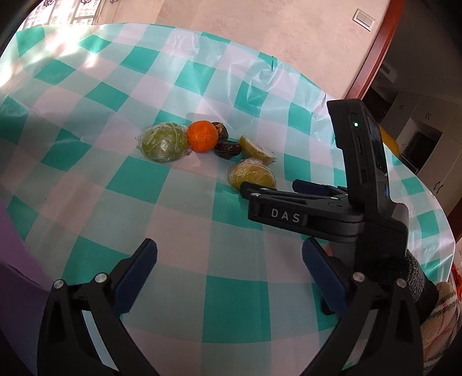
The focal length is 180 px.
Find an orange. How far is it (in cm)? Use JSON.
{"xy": [202, 133], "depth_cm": 22.1}
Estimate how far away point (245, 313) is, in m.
0.117
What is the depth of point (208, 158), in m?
0.241
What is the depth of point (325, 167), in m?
0.314
